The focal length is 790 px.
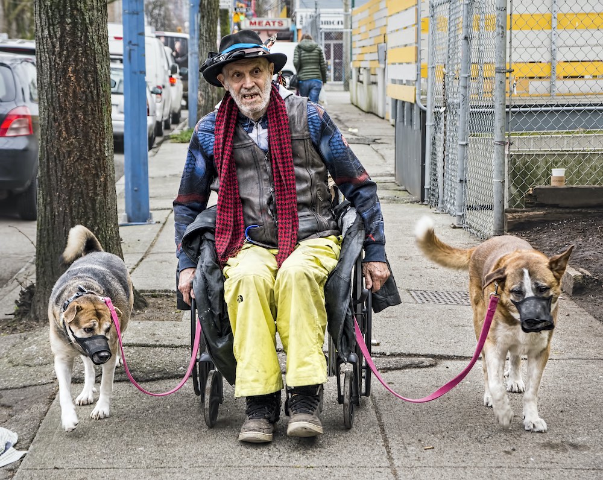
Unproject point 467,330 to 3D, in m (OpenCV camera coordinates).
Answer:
(1.05, 0.57, 4.99)

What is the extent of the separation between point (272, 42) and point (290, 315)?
1463 millimetres

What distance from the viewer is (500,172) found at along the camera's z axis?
6.81 metres

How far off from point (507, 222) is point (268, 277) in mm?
4162

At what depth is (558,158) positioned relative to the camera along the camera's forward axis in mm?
7750

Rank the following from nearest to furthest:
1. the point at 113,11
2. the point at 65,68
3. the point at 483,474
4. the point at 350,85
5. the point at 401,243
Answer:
the point at 483,474 < the point at 65,68 < the point at 401,243 < the point at 350,85 < the point at 113,11

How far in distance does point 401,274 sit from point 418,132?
11.4 ft

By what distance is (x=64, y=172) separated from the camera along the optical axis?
4.99 metres

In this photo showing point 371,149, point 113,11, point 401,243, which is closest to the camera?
point 401,243

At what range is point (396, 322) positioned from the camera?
515 cm

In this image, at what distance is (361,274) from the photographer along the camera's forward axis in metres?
3.60

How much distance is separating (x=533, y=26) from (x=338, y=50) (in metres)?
38.1

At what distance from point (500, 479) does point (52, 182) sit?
10.8 ft

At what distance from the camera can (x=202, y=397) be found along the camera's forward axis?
365cm

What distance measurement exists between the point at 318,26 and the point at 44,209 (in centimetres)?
2464

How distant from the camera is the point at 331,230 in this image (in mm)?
3812

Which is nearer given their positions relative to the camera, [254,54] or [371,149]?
[254,54]

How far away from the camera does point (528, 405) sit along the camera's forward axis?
356cm

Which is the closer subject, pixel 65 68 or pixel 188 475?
pixel 188 475

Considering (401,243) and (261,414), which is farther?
(401,243)

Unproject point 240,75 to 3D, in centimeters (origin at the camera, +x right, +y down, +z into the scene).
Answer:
(-29, -78, 374)

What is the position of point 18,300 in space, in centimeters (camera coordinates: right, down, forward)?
(-194, 41, 541)

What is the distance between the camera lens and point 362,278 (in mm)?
3715
